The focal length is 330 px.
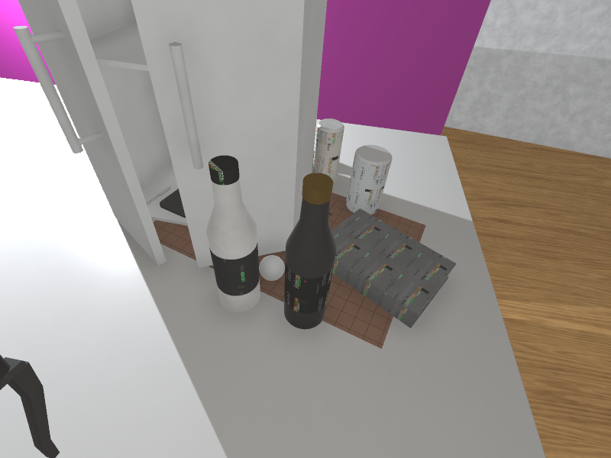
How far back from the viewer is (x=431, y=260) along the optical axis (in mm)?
526

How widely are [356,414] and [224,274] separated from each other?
23.0cm

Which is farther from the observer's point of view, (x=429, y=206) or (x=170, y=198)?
(x=429, y=206)

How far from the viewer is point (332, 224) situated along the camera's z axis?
62.7 centimetres

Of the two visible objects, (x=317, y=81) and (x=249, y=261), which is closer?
(x=249, y=261)

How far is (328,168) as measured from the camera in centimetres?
67.0

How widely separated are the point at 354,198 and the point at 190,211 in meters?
0.307

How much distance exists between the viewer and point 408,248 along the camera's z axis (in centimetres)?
54.2

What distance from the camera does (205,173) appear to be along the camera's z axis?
1.370ft

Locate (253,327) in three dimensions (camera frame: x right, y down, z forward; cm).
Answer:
(-7.3, 13.8, 46.2)

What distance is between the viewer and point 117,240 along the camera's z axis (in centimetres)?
56.5

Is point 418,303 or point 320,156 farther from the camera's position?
point 320,156

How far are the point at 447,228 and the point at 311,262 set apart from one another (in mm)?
381

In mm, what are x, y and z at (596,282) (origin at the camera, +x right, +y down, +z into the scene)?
(1478, 273, 1684)

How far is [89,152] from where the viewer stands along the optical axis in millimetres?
489

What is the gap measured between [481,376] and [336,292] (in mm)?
220

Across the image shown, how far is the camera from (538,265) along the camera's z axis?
1748mm

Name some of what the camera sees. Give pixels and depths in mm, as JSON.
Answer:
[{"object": "ball", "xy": [272, 268], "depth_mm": 496}, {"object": "bottle", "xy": [310, 256], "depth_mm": 365}, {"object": "can", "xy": [368, 178], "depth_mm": 585}]
